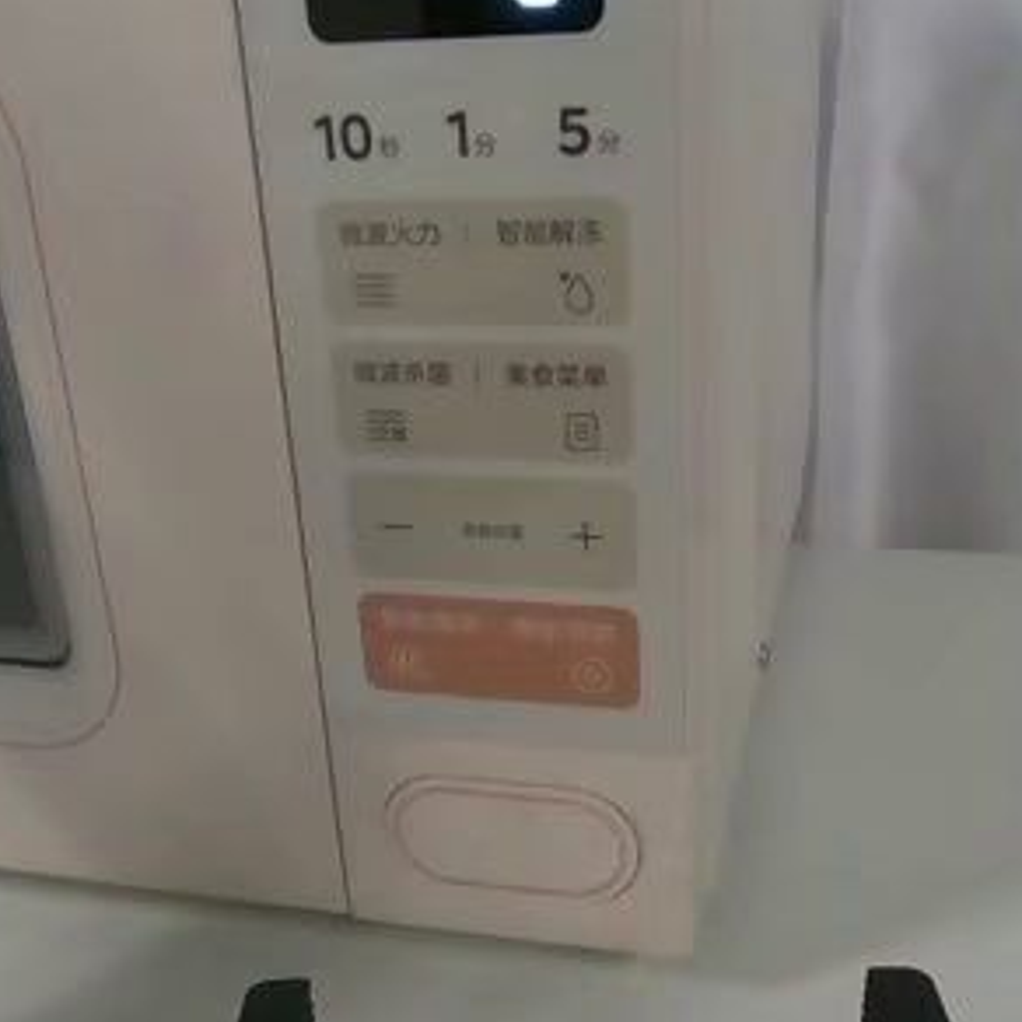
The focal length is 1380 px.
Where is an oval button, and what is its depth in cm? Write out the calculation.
Location: (516, 838)
Edges: (391, 823), (638, 851)
Apparent span = √((638 - 391)² + (851 - 823)²) = 249 px
Actual span ≈ 5.6 cm
Depth = focal length · actual span / apparent span = 1380 · 5.6 / 249 = 31.0 cm
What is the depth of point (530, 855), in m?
0.30
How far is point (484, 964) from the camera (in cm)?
32.8
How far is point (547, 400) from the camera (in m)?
0.26
